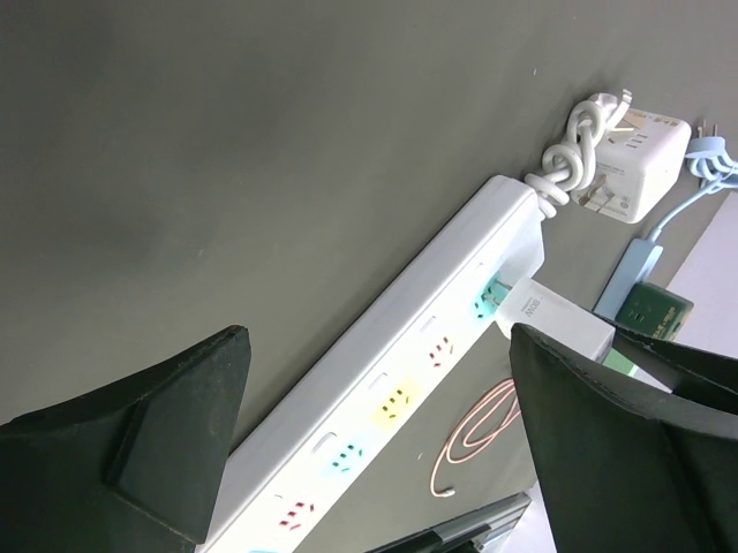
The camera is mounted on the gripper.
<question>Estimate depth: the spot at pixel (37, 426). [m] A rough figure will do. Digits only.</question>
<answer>0.07</answer>
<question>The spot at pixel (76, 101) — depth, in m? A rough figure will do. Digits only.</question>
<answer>0.12</answer>
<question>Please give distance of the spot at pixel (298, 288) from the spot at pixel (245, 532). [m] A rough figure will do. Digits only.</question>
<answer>0.13</answer>
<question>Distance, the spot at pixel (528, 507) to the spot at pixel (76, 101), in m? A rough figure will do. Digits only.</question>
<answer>1.02</answer>
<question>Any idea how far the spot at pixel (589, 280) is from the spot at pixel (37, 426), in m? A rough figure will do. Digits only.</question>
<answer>0.52</answer>
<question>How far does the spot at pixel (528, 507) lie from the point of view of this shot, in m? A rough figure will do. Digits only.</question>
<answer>0.91</answer>
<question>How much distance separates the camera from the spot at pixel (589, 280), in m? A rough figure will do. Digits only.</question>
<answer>0.50</answer>
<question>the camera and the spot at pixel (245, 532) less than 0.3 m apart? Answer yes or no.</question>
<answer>yes</answer>
